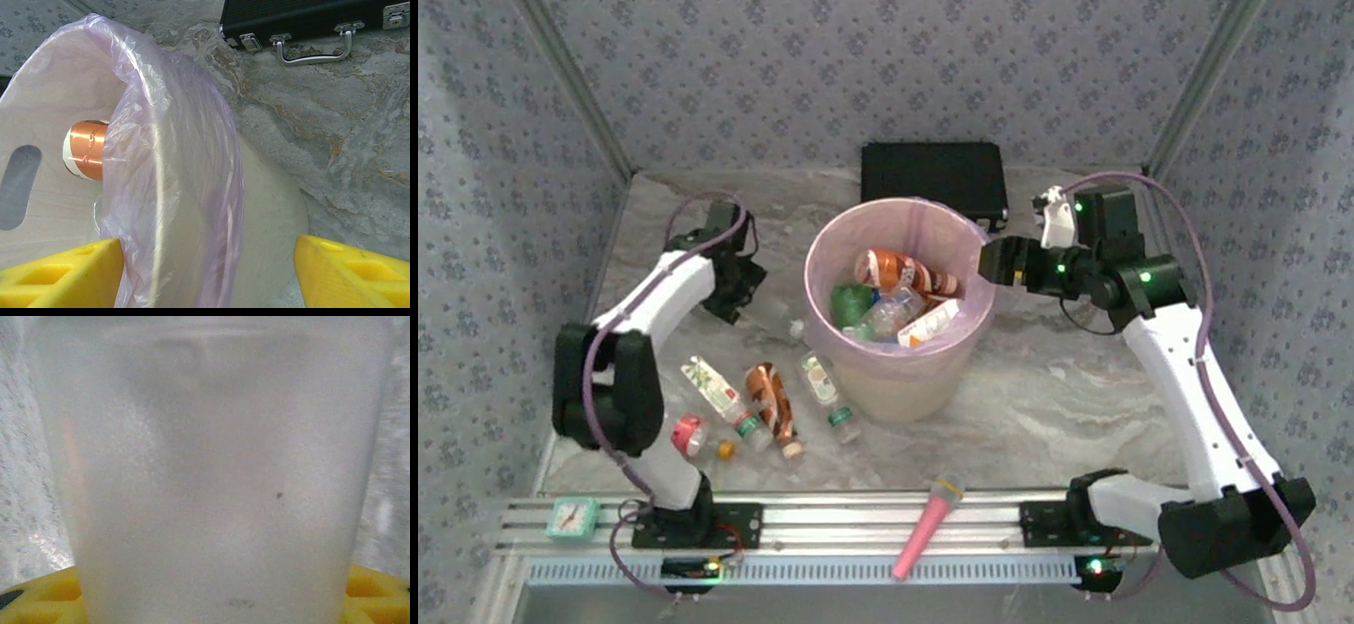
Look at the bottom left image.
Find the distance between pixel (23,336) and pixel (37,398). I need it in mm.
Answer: 32
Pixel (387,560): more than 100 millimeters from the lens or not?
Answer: Yes
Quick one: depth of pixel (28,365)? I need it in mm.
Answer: 128
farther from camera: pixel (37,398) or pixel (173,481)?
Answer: pixel (37,398)
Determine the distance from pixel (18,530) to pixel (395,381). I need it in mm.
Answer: 277
